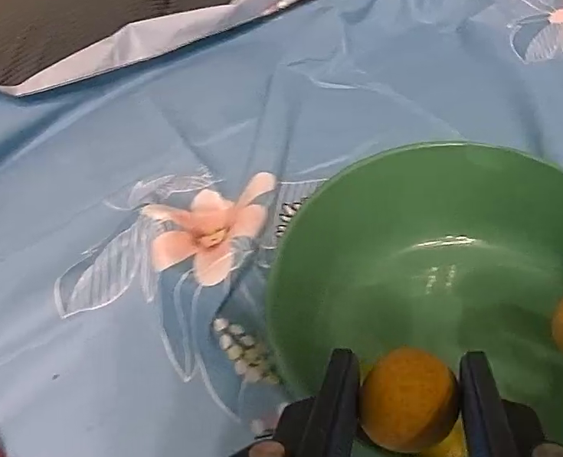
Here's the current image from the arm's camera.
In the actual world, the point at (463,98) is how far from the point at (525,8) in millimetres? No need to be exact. 237
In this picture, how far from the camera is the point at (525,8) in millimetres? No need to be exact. 533
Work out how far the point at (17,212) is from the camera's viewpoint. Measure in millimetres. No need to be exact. 405
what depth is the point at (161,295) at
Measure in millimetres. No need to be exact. 301
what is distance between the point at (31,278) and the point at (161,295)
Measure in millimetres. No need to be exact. 124
